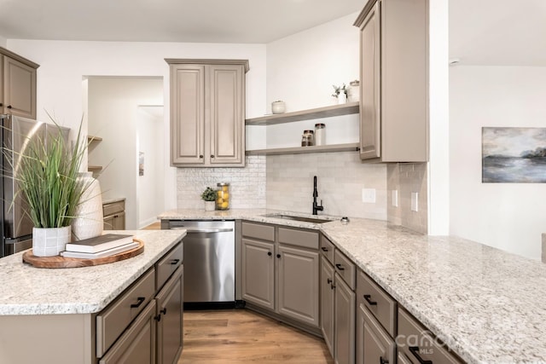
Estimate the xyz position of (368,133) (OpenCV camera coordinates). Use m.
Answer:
(0.70, -0.35, 2.25)

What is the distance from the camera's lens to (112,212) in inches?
177

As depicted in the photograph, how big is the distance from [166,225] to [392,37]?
2.50 m

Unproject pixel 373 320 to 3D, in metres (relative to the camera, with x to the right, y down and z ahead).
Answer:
(0.43, 0.59, 1.32)

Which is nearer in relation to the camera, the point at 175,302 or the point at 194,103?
the point at 175,302

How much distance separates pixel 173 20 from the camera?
313cm

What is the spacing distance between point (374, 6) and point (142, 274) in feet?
7.20

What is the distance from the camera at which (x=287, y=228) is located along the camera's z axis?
8.65ft

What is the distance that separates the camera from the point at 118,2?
2789 mm

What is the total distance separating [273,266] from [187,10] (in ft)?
8.29

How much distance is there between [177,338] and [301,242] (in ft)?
3.71

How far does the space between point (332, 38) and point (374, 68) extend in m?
1.20

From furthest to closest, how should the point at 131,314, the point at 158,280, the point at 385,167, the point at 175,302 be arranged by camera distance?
the point at 385,167
the point at 175,302
the point at 158,280
the point at 131,314

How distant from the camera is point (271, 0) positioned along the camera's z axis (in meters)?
2.78

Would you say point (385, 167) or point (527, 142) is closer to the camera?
point (385, 167)

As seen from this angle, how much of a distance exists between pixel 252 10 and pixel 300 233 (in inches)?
83.7

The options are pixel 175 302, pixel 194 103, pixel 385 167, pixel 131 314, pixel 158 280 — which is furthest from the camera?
pixel 194 103

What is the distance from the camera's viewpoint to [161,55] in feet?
11.9

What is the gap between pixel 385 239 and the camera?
187 centimetres

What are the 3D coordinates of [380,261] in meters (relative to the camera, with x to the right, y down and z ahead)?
(0.48, 0.35, 1.37)

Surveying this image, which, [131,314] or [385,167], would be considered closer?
[131,314]

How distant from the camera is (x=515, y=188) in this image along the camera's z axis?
4387mm

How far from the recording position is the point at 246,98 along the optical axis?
145 inches
